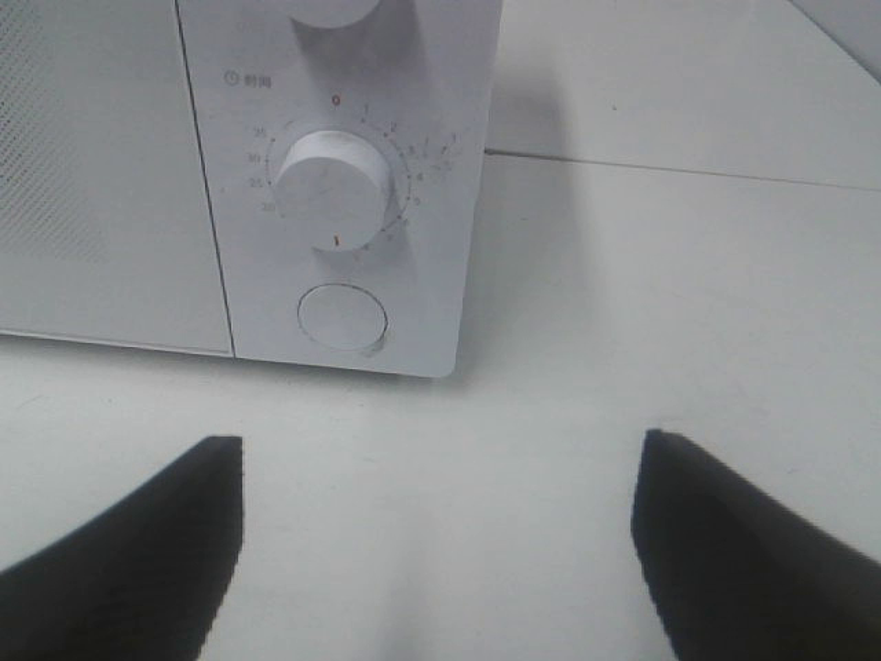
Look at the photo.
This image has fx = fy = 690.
### how far forward must the claw go to be level with the round button
Tell me briefly.
15.1cm in the pointing direction.

### what sideways move puts the gripper in line with the round button? Tell me briefly.
3.5cm left or so.

